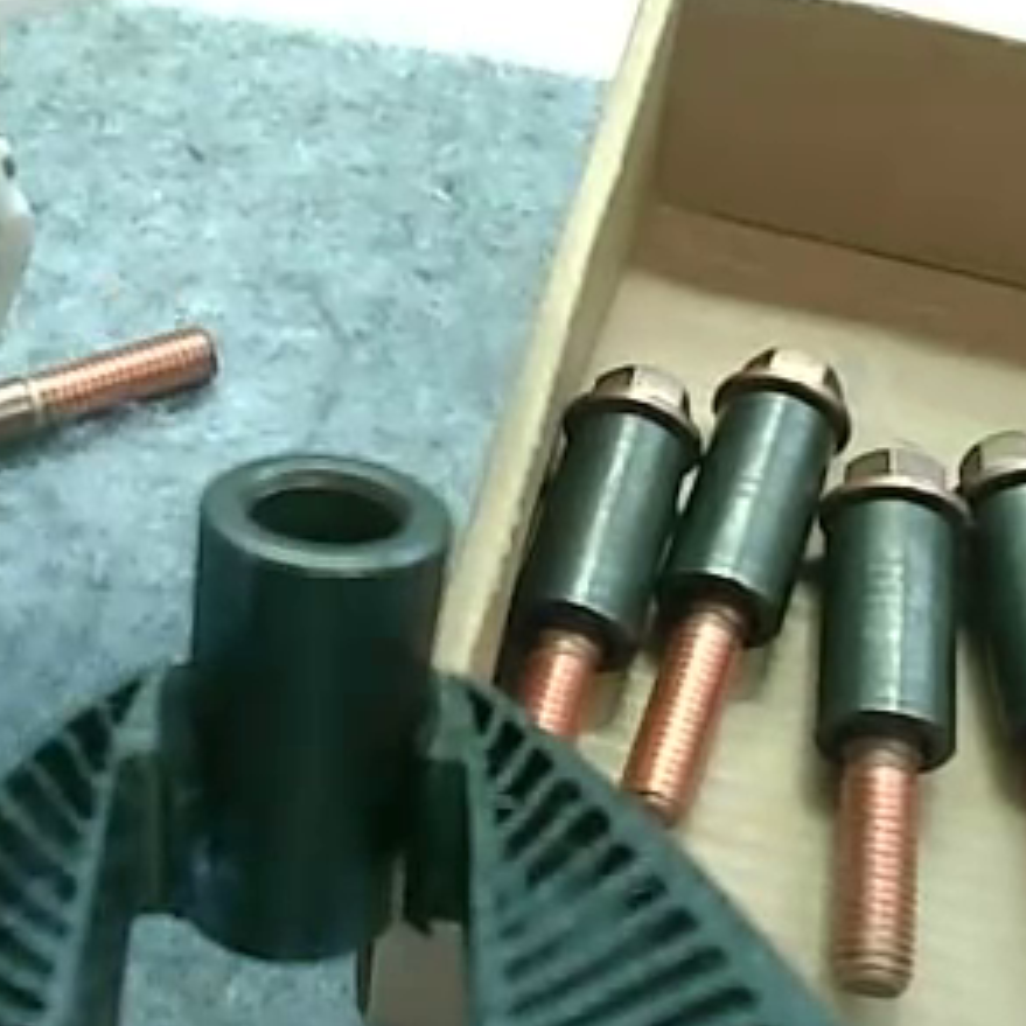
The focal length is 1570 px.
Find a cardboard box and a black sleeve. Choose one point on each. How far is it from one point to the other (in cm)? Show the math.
Cardboard box: pixel (971, 152), depth ≈ 25.2 cm
Black sleeve: pixel (316, 590), depth ≈ 11.5 cm
Gap in the image plane ≈ 11.3 cm
Depth gap = 25.2 - 11.5 = 13.7 cm
Distance = sqrt(gap in the image plane^2 + depth gap^2) = sqrt(11.3^2 + 13.7^2) = 17.8 cm
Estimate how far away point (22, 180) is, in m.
0.277
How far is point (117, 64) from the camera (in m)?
0.296
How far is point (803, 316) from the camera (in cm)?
26.4
